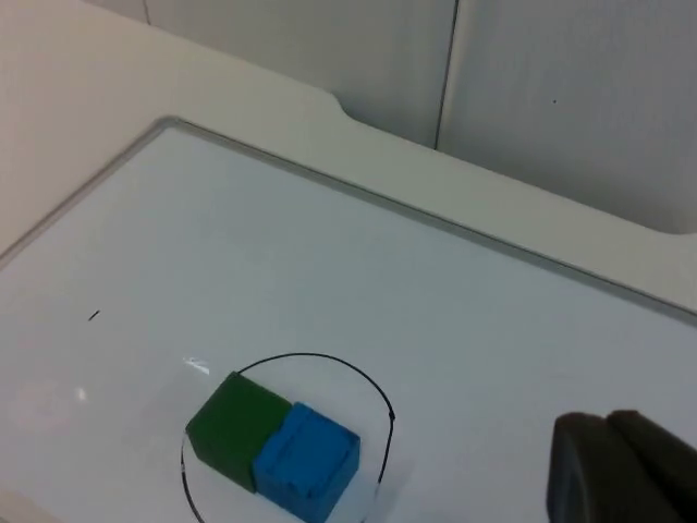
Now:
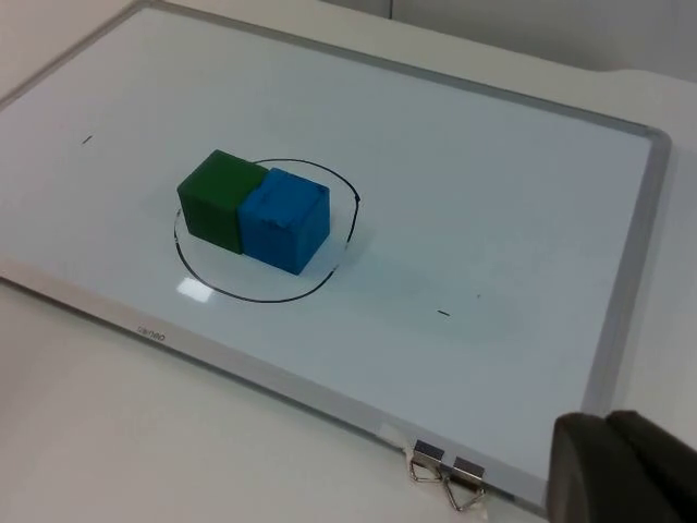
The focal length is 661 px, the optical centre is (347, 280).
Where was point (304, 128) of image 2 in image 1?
[335, 306]
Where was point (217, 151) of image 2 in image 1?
[234, 375]
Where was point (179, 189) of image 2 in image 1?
[188, 426]
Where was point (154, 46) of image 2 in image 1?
[176, 184]
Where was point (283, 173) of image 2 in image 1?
[308, 411]
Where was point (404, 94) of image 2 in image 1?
[449, 264]
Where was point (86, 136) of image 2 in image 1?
[94, 309]
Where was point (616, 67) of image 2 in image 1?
[689, 227]
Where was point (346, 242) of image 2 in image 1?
[378, 482]
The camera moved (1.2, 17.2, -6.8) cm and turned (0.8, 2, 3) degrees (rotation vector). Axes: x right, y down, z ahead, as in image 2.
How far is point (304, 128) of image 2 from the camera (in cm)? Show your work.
In image 1: (335, 306)
Lens distortion: small
Corrected for the turn = (335, 306) rotated by (-0.8, -2, -3) degrees = (314, 316)
Parallax in y = 316 − 128 = 188 px
Pixels from centre = 316 − 280 = 36 px
Depth = (focal length × move down − pixels from centre × move ahead) / parallax = (661 × 17.2 − 36 × (-6.8)) / 188 = (11369.2 − (-244.8)) / 188 = 11614 / 188 = 61.8 cm
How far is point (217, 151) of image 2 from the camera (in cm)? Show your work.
In image 1: (234, 375)
Lens distortion: small
Corrected for the turn = (234, 375) rotated by (-0.8, -2, -3) degrees = (215, 392)
Parallax in y = 392 − 151 = 241 px
Pixels from centre = 392 − 280 = 112 px
Depth = (focal length × move down − pixels from centre × move ahead) / parallax = (661 × 17.2 − 112 × (-6.8)) / 241 = (11369.2 − (-761.6)) / 241 = 12130.8 / 241 = 50.3 cm
